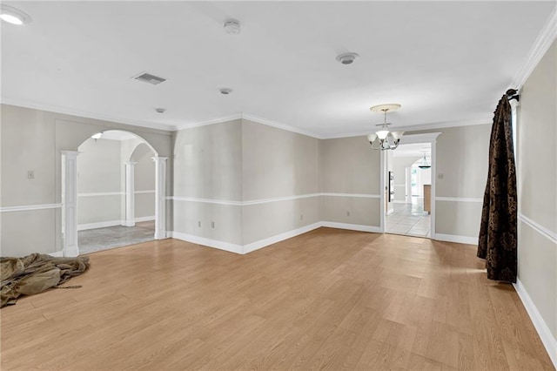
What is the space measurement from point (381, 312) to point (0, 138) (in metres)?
5.62

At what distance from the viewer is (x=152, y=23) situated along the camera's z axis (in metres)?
1.97

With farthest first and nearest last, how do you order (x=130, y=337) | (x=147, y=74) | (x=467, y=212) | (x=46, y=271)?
1. (x=467, y=212)
2. (x=46, y=271)
3. (x=147, y=74)
4. (x=130, y=337)

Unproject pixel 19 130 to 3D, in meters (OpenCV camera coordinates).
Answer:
(-3.95, -0.84, 4.05)

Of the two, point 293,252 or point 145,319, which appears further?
point 293,252

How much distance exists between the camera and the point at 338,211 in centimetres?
725

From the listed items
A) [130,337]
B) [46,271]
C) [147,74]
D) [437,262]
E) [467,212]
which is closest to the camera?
[130,337]

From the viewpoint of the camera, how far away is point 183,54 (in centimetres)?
249

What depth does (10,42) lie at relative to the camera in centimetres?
227

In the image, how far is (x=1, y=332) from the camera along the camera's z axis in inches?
94.3

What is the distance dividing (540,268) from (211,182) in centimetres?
486

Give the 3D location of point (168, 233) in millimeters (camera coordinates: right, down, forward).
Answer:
(-2552, 1119, 6160)

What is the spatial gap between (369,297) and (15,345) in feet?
11.0

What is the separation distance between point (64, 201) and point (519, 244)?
22.1 feet

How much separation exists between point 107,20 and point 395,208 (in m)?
11.6

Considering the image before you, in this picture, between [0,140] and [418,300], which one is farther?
[0,140]

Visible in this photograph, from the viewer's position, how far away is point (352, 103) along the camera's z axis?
4.13 metres

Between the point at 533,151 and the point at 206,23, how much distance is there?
3.23 m

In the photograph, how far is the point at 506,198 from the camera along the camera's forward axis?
3422 millimetres

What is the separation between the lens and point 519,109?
10.5 ft

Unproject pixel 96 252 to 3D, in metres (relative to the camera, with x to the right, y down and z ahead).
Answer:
(-3.41, 1.26, 4.98)

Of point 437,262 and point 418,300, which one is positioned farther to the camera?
point 437,262

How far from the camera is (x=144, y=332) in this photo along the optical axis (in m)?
2.41
